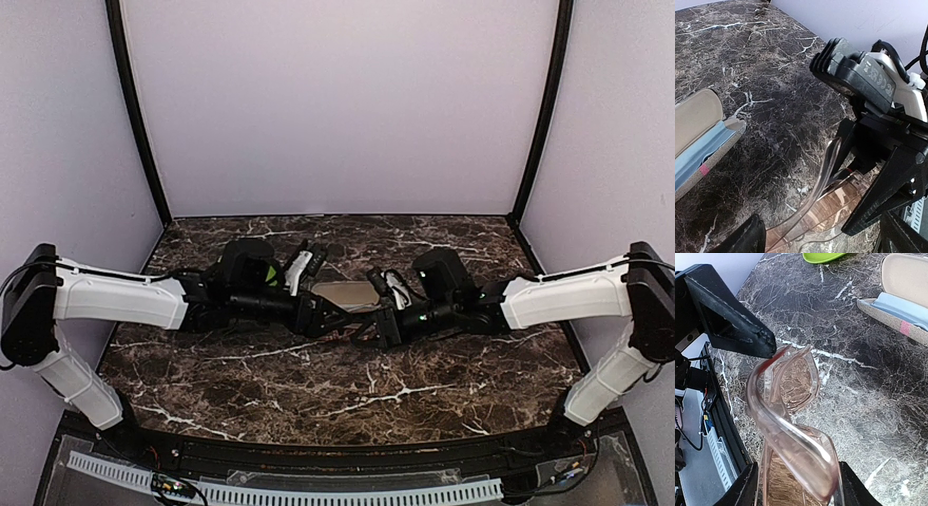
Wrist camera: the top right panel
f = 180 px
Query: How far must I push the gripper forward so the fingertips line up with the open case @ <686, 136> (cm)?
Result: 10.9 centimetres.
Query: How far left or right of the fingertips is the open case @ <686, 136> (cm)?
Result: 17.8 centimetres to the left.
